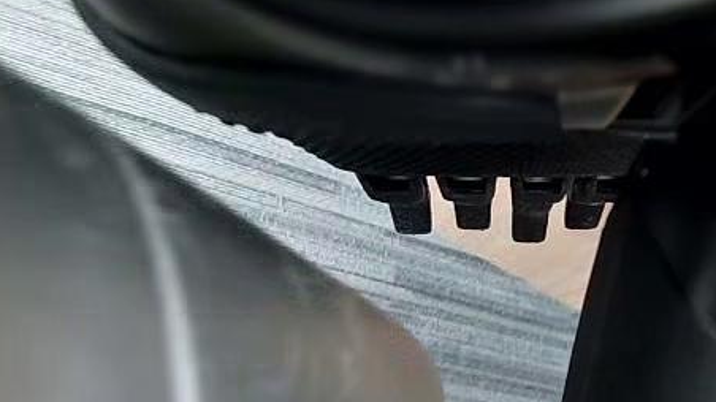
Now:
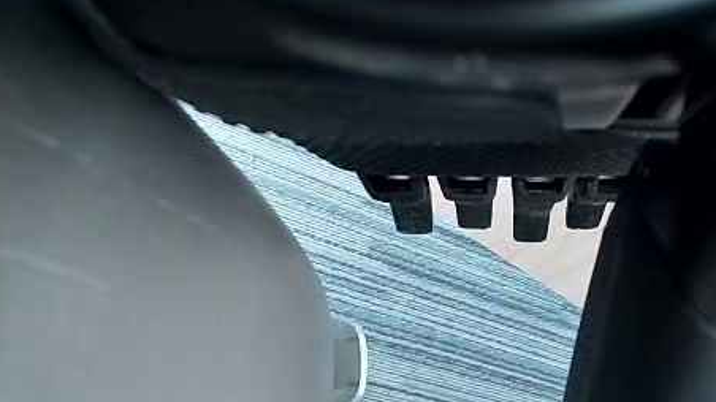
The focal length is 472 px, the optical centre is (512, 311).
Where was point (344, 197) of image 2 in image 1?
[368, 230]
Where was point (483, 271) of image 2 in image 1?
[499, 289]
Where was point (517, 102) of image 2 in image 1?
on the gripper
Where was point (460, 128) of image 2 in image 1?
on the gripper
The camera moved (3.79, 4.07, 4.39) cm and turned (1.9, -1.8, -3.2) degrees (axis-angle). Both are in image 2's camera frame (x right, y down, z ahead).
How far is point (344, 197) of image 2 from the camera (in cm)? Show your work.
Same point in image 1: (368, 230)
Lens distortion: small
Without the rotation = (368, 230) rotated by (-1.9, 1.8, 3.2) degrees = (389, 239)
Shift in x = 389 - 344 = 45 px
Pixels from centre = 389 - 512 = -123 px
Depth = (focal length * move right - pixels from centre * move ahead) / shift = (472 * 3.79 - (-123) * 4.39) / 45 = (1788.88 - (-539.97)) / 45 = 2328.85 / 45 = 51.8 cm
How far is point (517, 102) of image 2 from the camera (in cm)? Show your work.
Same point in image 1: it moves with the camera, so can't triangulate
Depth by eye: about 5.2 cm
